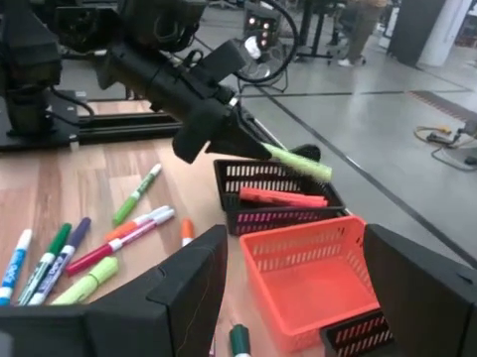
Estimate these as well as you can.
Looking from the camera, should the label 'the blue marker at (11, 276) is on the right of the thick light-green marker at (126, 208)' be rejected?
yes
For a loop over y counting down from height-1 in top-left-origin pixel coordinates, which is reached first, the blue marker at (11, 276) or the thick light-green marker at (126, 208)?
the blue marker
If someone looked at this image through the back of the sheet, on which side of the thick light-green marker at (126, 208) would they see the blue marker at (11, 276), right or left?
right
